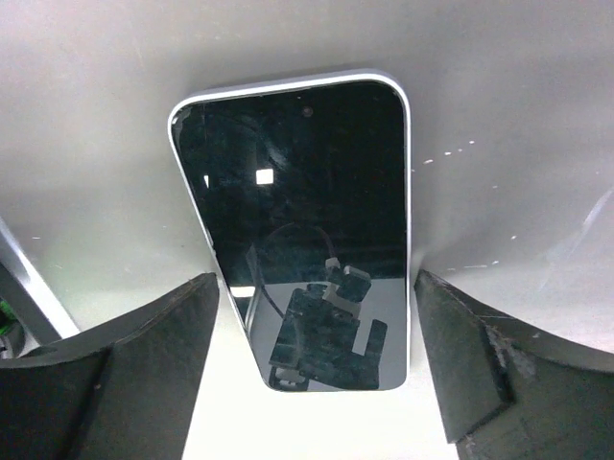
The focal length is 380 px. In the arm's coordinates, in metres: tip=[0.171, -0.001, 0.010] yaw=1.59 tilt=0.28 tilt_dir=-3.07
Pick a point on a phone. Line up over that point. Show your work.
Phone: at (295, 167)
Going straight down, the gripper lands at: (314, 278)
Offset right in the picture ≈ -0.005 m
Offset up in the picture ≈ 0.051 m
Picture right, in the arm's axes = (cos(yaw), sin(yaw)) = (cos(1.59), sin(1.59)) = (-0.019, 1.000)
Picture up, in the arm's axes = (-sin(yaw), cos(yaw)) = (-1.000, -0.019)
Move = offset right × picture right + offset up × picture up = -0.005 × (-0.019, 1.000) + 0.051 × (-1.000, -0.019) = (-0.051, -0.006) m
Target = tip + move = (0.171, -0.001) + (-0.051, -0.006) = (0.120, -0.007) m
Distance to move = √((-0.051)² + (-0.006)²) = 0.051 m
Lined up before moving (within 0.02 m)? 0.051 ≥ 0.02, so no
